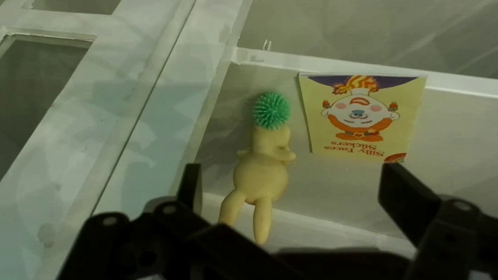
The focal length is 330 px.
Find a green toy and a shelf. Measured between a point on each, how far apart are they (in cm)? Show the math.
Green toy: pixel (271, 110), depth ≈ 33.3 cm
Shelf: pixel (460, 154), depth ≈ 34.1 cm
Offset in the image plane ≈ 19.9 cm
Depth offset = 34.1 - 33.3 = 0.8 cm
Straight-line distance = √(offset in the image plane² + depth offset²) = √(19.9² + 0.8²) = 19.9 cm
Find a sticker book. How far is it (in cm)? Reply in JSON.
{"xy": [360, 116], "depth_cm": 33.6}
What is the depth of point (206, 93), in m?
0.259
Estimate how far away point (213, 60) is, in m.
0.275
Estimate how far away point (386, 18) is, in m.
0.552
